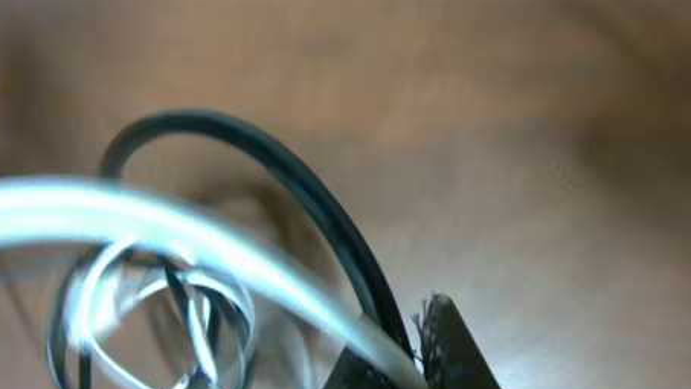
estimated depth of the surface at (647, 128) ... 17.3 centimeters
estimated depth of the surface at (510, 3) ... 19.5 centimeters
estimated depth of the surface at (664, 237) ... 17.0 centimeters
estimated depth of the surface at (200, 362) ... 24.2 centimeters
